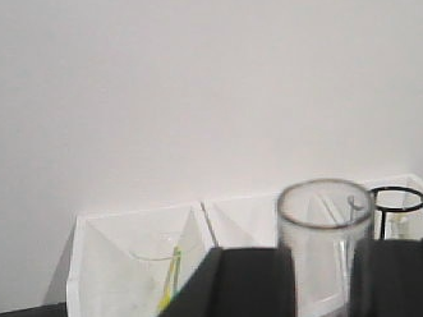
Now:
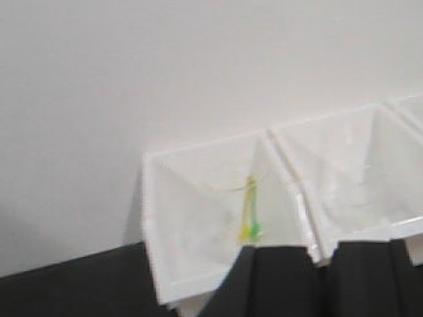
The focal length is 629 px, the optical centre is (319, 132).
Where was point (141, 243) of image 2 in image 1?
[61, 304]
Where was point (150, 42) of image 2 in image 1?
[97, 113]
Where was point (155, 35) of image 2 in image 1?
[103, 106]
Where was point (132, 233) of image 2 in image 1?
[54, 293]
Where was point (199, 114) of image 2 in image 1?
[136, 183]
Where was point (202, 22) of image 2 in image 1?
[149, 99]
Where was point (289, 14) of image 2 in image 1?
[231, 100]
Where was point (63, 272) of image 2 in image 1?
out of view
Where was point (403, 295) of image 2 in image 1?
on the gripper
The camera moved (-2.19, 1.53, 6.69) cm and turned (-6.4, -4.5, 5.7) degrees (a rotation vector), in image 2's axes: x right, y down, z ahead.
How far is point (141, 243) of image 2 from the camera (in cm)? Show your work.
Same point in image 1: (61, 304)
Lens distortion: small
Without the rotation = (61, 304) rotated by (6.4, 4.5, -5.7) degrees = (136, 248)
Disparity in x = 136 - 141 = -5 px, too small to triangulate
Depth ≈ 80.0 cm
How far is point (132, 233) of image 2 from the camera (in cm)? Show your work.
Same point in image 1: (54, 293)
Lens distortion: small
Without the rotation = (54, 293) rotated by (6.4, 4.5, -5.7) degrees = (129, 238)
Disparity in y = 238 - 233 = 5 px, too small to triangulate
Depth ≈ 79.5 cm
